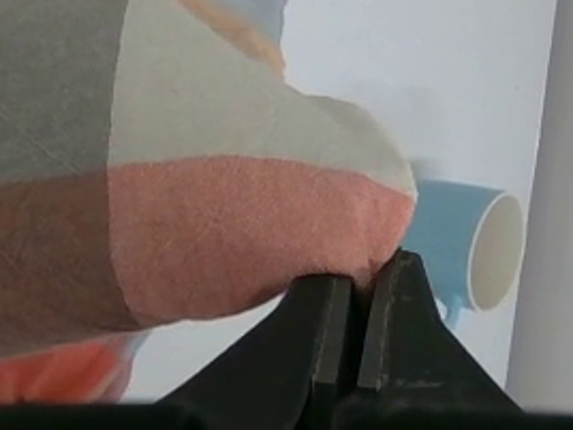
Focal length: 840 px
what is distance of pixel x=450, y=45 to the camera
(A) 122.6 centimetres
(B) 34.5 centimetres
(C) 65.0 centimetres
(C)

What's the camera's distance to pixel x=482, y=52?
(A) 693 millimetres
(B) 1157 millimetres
(A)

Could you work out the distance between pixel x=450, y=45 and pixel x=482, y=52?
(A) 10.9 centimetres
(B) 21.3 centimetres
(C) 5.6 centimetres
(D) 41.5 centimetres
(C)

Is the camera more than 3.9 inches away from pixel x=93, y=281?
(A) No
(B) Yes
(B)

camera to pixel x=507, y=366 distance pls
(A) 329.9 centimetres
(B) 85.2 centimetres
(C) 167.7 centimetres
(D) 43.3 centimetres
(B)

